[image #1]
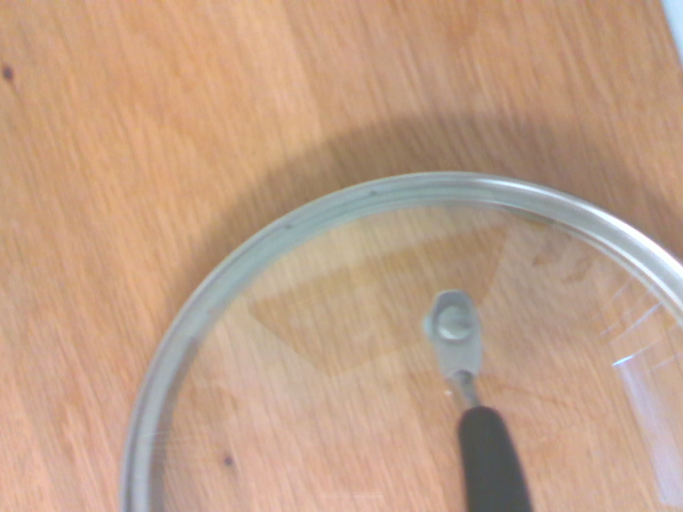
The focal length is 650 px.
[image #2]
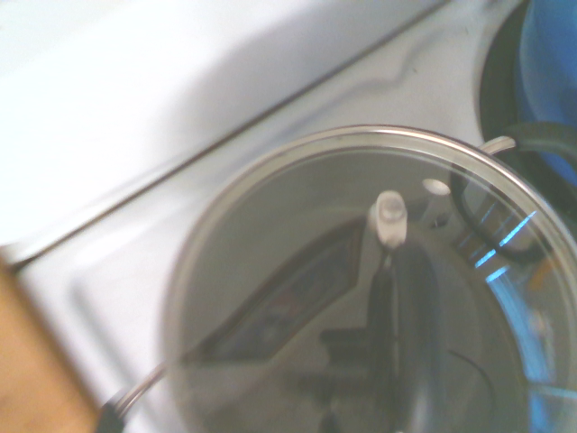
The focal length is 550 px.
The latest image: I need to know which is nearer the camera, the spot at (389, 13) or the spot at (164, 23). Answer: the spot at (164, 23)
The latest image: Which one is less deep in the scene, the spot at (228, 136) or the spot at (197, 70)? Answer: the spot at (197, 70)
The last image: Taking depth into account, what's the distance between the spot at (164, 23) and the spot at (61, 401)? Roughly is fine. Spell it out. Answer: eight inches
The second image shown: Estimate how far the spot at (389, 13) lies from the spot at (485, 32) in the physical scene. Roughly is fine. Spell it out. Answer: three inches
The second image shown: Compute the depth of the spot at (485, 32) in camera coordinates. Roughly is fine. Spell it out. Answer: fourteen inches
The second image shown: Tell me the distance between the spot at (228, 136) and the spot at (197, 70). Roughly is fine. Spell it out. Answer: two inches
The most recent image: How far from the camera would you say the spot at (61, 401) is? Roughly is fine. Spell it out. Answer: twelve inches
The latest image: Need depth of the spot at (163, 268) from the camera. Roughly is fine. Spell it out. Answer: thirteen inches
